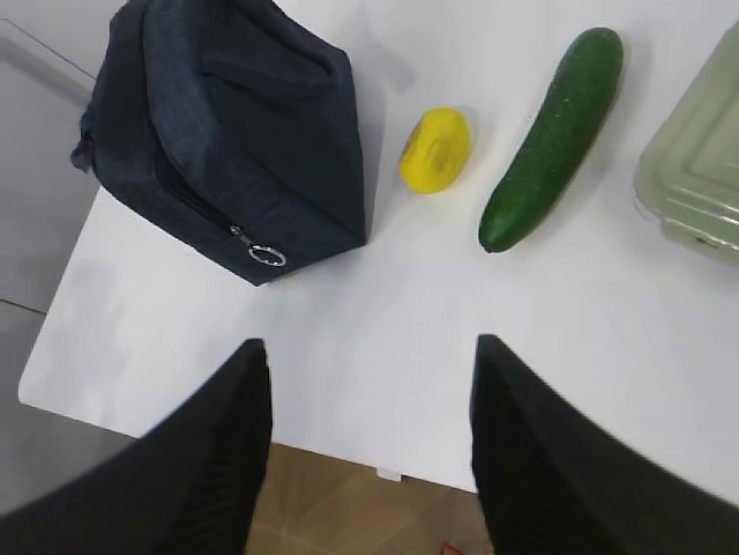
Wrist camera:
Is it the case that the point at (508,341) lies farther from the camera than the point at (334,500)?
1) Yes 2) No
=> 2
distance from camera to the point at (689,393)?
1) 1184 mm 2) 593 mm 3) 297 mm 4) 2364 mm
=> 3
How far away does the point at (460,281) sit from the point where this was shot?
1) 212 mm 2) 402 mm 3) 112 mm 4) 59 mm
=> 2
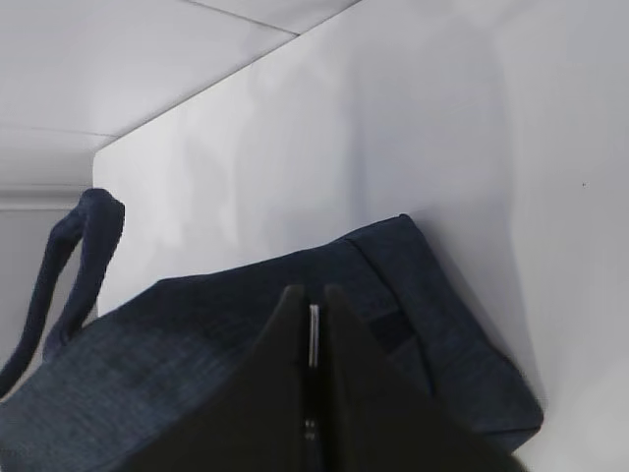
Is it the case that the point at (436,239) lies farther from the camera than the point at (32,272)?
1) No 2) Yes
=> 1
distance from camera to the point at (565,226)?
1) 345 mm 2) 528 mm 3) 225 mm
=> 3
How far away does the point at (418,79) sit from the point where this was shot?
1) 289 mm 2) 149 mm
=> 1
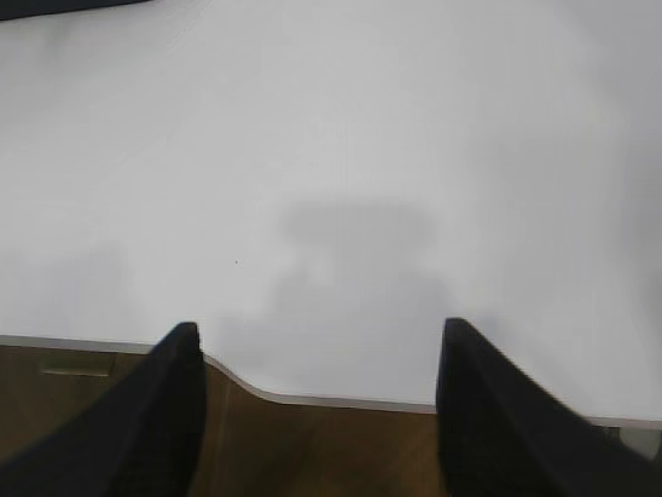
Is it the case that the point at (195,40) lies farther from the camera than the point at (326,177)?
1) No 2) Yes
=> 2
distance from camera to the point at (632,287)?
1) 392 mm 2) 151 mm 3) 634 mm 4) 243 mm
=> 1
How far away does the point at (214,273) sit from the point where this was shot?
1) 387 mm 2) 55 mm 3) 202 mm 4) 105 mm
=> 1
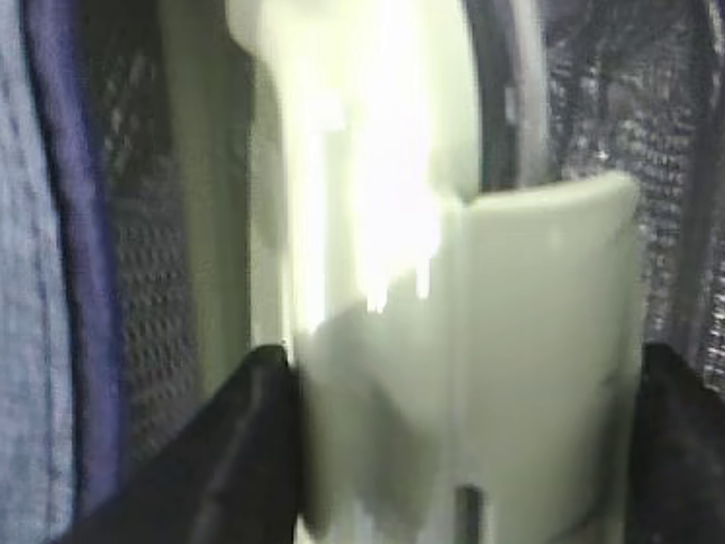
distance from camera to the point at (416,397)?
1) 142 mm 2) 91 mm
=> 2
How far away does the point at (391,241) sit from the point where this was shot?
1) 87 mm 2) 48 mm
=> 1
